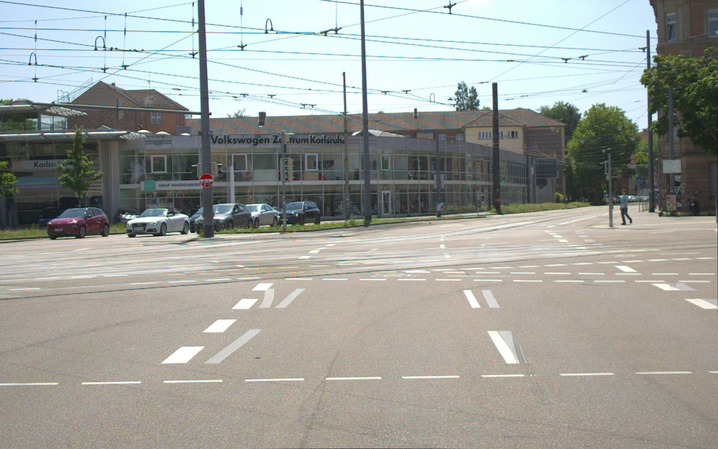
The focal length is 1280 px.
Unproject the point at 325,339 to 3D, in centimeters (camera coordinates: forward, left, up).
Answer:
(1463, 36, -135)

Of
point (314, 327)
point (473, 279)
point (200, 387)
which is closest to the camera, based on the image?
point (200, 387)

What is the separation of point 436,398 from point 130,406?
242cm

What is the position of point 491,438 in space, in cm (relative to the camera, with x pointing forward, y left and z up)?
(836, -88, -141)

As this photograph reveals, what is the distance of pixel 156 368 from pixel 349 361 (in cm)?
188

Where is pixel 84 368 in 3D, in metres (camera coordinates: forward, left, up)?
(12.22, 2.60, -1.40)

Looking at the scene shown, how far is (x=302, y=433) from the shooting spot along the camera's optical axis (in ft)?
28.3

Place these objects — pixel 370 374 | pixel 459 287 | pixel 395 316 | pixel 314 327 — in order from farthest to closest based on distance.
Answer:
pixel 459 287 > pixel 395 316 > pixel 314 327 > pixel 370 374

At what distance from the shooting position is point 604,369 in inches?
472

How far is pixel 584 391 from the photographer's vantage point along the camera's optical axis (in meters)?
10.5

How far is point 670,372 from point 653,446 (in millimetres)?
3721

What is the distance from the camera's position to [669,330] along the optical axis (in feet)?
50.7

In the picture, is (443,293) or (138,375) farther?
(443,293)

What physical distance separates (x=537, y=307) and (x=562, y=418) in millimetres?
9218

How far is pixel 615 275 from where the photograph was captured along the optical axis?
24.2 m

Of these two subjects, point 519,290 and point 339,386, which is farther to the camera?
point 519,290

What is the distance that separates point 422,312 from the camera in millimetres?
17552

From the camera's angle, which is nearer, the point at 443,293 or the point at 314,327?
the point at 314,327

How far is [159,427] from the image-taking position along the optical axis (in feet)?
29.1

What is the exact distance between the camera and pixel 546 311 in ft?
58.5

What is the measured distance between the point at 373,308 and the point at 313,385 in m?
7.36

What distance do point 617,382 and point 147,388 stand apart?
4034 millimetres

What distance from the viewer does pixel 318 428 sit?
8.83 m
